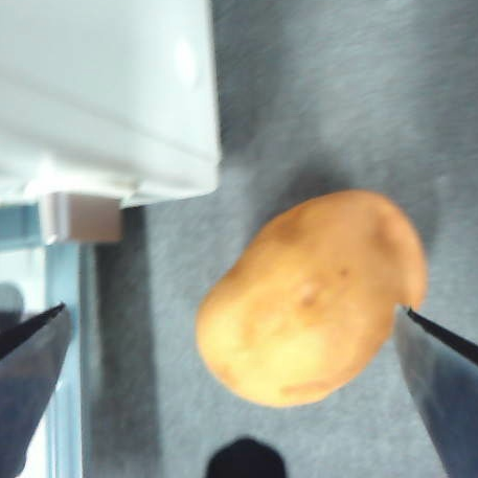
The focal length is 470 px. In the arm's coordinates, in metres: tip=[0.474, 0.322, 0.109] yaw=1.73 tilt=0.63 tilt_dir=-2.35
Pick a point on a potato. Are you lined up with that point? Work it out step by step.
Potato: pixel (311, 295)
Where the gripper would land if lowered vertically: (273, 311)
Offset right in the picture ≈ 0.013 m
Offset up in the picture ≈ 0.006 m
Picture right, in the arm's axes = (cos(yaw), sin(yaw)) = (cos(1.73), sin(1.73)) = (-0.159, 0.987)
Picture up, in the arm's axes = (-sin(yaw), cos(yaw)) = (-0.987, -0.159)
Move = offset right * picture right + offset up * picture up = 0.013 * (-0.159, 0.987) + 0.006 * (-0.987, -0.159) = (-0.008, 0.012) m
Target = tip + move = (0.474, 0.322) + (-0.008, 0.012) = (0.466, 0.334) m
Length of the move = sqrt((-0.008)^2 + 0.012^2) = 0.014 m
Lined up (within 0.02 m)? 0.014 < 0.02, so yes
